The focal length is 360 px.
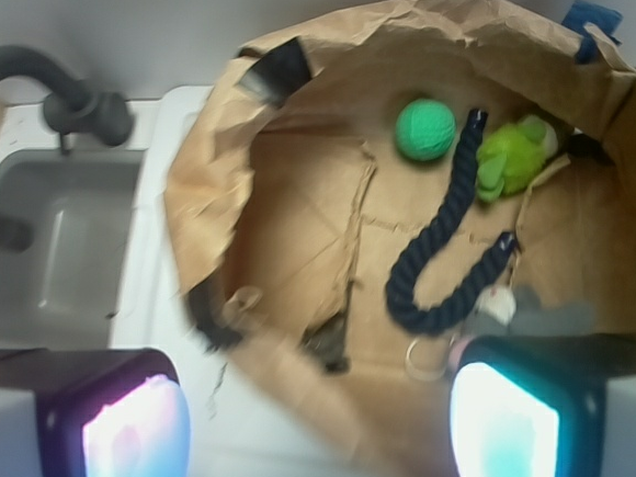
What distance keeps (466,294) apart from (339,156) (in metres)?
0.129

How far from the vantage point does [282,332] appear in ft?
0.807

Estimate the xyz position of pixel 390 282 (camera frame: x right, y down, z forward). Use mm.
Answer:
(47, 28, 235)

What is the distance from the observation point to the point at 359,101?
0.864 feet

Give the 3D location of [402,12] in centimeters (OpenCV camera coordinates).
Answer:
(4.4, -11.6, 18.2)

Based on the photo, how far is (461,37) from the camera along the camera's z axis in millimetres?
194

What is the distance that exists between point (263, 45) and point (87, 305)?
30.5cm

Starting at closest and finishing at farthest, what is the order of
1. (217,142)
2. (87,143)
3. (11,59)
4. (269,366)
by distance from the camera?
(269,366), (217,142), (11,59), (87,143)

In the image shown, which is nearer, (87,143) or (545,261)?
(545,261)

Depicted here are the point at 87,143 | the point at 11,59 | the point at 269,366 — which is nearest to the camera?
the point at 269,366

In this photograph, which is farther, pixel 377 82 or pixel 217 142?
pixel 377 82

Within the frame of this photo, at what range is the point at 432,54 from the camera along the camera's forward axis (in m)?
0.230

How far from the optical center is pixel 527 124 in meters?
0.232

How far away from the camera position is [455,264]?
0.802 feet

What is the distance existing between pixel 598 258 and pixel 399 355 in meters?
0.149

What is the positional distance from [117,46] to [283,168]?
0.505 feet

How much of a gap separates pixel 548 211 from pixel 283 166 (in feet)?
0.619

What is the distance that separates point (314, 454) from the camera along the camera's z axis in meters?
0.231

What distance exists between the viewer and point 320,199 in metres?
0.261

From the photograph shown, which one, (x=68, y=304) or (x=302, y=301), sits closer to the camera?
(x=302, y=301)

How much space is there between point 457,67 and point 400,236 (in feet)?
0.386

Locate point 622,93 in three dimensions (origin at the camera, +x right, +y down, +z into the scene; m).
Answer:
(0.144, -0.068, 0.160)

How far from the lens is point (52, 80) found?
239 millimetres
